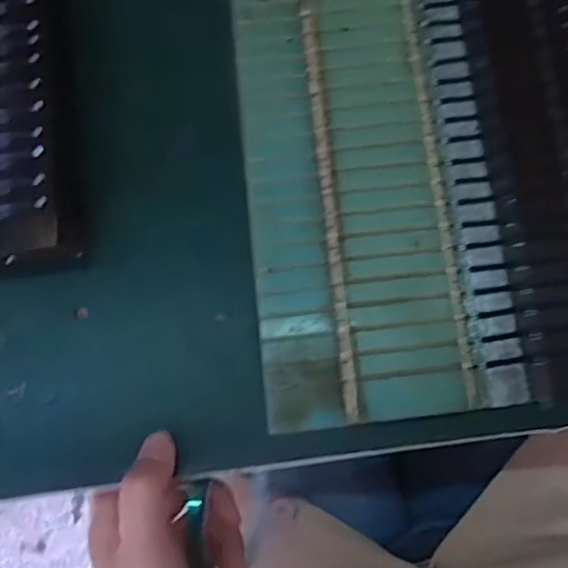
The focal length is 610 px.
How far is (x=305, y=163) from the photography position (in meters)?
0.325

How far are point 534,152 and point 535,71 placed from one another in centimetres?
4.8

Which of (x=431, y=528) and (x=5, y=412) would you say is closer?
(x=5, y=412)

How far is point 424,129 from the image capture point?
0.320 meters

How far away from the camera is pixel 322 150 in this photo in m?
0.323

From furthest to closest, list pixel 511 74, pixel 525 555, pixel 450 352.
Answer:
pixel 525 555, pixel 511 74, pixel 450 352

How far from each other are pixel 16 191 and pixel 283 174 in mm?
130

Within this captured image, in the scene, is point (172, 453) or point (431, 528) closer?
point (172, 453)

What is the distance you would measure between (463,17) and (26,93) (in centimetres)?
23.7

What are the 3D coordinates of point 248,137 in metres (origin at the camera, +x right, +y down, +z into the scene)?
(-0.019, -0.080, 0.334)

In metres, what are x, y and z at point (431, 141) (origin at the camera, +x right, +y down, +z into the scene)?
(0.079, -0.076, 0.321)

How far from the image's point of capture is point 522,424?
29.5cm

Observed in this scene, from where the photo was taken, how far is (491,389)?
29.6 centimetres

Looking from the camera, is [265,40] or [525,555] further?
[525,555]

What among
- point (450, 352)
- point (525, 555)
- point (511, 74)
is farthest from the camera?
point (525, 555)

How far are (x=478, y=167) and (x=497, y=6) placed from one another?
9.9cm

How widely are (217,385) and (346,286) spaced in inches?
3.18

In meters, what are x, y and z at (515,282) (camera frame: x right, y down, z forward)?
(0.118, -0.001, 0.306)

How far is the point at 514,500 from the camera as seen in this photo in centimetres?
44.5

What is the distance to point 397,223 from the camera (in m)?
0.312

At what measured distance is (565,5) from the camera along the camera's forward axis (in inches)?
13.23

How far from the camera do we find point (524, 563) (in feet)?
1.342

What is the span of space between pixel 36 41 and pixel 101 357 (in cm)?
16.3
